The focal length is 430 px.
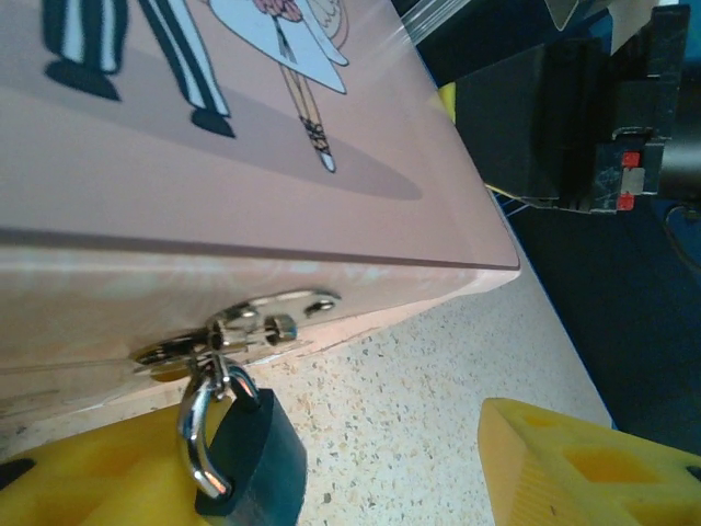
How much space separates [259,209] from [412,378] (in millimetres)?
192

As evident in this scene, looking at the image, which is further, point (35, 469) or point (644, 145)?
point (644, 145)

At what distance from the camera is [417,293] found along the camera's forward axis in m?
0.097

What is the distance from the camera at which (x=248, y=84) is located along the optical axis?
0.209 feet

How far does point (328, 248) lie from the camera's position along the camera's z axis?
0.062m

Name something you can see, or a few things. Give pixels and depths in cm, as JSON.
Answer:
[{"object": "small dark padlock", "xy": [246, 454], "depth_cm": 7.3}]

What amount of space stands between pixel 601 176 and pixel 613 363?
0.594m

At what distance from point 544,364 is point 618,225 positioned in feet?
0.981

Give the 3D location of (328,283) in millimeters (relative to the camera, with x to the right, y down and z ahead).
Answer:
(-3, 3, 65)

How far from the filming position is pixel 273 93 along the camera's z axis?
6.8 centimetres

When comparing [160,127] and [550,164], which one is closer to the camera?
[160,127]

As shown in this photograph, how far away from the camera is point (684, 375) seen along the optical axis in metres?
0.580

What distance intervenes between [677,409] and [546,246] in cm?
28.4

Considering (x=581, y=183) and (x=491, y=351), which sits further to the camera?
(x=491, y=351)

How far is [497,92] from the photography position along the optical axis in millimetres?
170

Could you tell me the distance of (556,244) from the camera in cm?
65.6

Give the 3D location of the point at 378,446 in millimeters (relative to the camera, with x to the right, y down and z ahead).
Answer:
(12, 79, 182)

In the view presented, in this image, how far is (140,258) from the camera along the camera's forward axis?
39 millimetres
